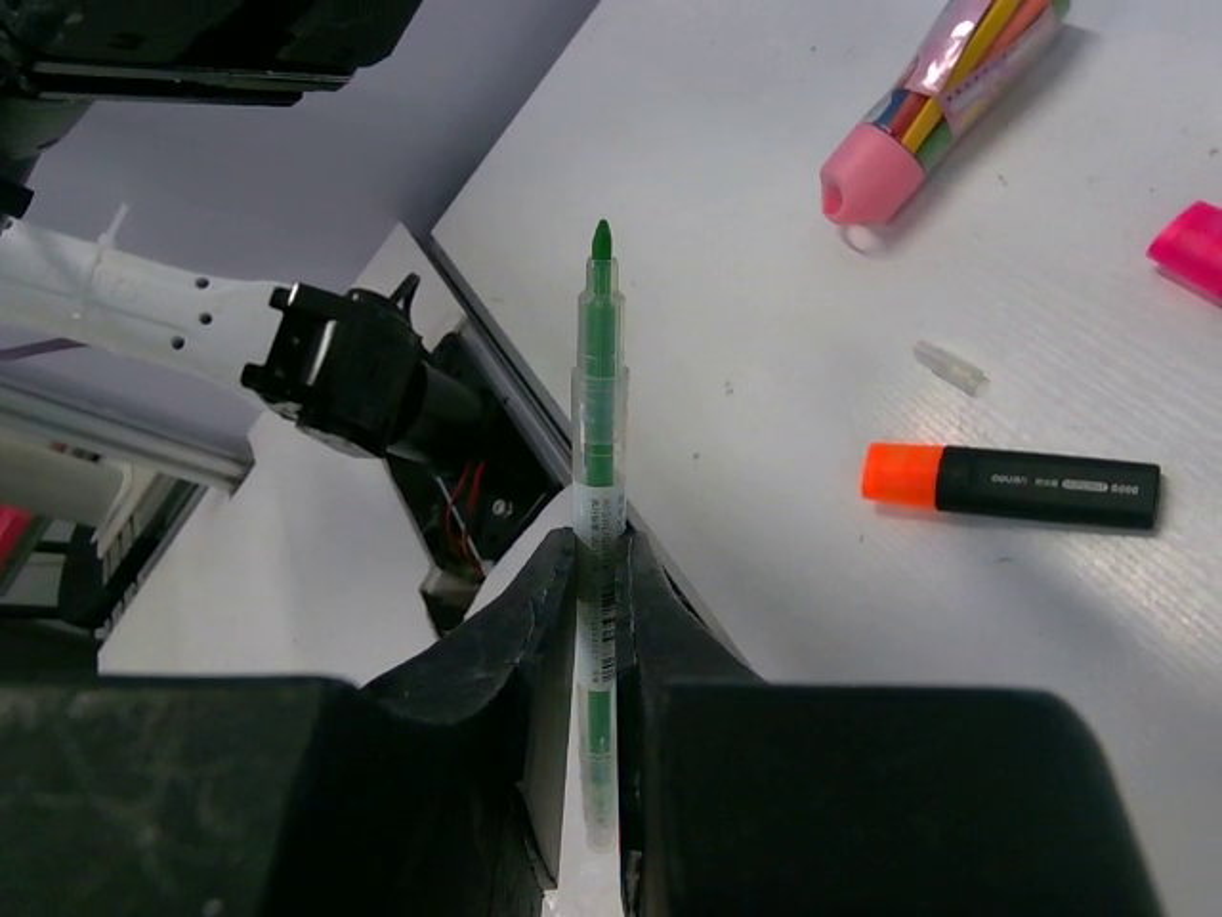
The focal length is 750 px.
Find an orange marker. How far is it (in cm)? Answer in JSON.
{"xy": [1012, 484], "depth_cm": 28.0}
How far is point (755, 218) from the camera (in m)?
0.429
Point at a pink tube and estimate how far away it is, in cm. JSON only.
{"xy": [936, 106], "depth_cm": 33.4}
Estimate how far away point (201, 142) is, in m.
0.596
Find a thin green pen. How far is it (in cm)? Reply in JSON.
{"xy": [600, 411], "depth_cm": 13.1}
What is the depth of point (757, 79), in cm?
46.9
